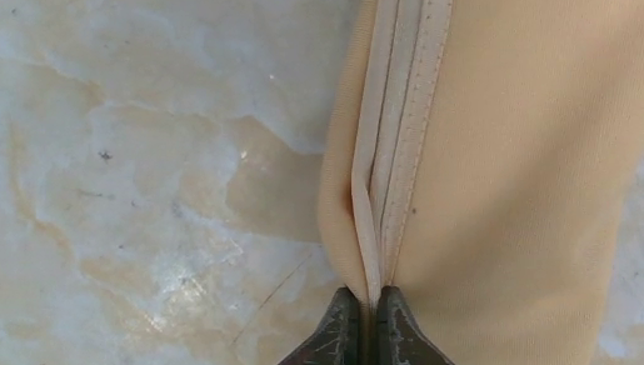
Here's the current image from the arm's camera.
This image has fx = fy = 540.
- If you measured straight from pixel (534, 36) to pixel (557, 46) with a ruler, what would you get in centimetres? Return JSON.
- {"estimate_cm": 0.7}
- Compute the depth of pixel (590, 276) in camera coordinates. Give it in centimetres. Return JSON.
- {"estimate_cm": 14.7}
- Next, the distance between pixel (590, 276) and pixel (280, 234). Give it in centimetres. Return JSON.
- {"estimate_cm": 9.0}
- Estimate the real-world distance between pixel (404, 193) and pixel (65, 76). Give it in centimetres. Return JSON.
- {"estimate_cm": 9.1}
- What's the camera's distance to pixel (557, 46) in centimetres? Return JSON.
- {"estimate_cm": 14.0}
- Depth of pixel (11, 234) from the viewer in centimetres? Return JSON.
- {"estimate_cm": 15.1}
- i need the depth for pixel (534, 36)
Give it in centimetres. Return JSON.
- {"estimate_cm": 14.0}
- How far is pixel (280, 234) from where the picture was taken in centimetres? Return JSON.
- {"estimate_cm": 15.0}
